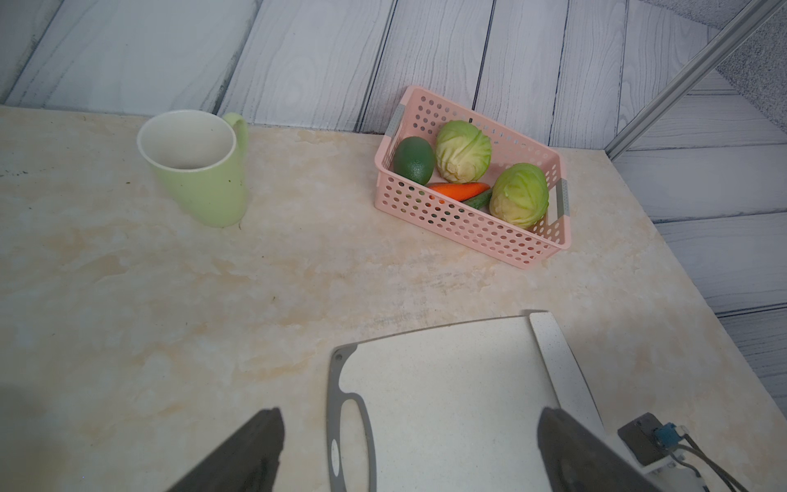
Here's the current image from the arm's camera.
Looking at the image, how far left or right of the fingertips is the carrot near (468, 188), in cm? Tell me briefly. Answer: Around 11.2 cm to the right.
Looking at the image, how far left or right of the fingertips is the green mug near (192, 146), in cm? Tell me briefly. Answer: Around 22.6 cm to the left.
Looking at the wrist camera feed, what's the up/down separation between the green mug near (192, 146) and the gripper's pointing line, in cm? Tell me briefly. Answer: 5.4 cm up.
